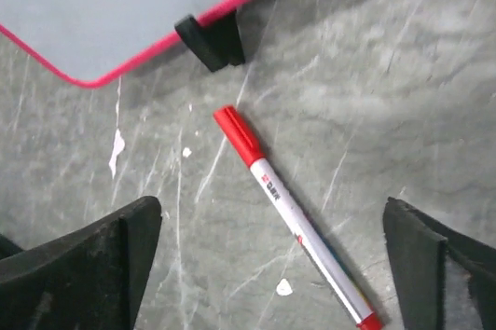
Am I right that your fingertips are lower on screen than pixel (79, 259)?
no
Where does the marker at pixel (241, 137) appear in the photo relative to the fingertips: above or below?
above
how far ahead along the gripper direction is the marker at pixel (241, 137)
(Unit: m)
~0.068 m
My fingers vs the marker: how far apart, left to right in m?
0.020 m to the left
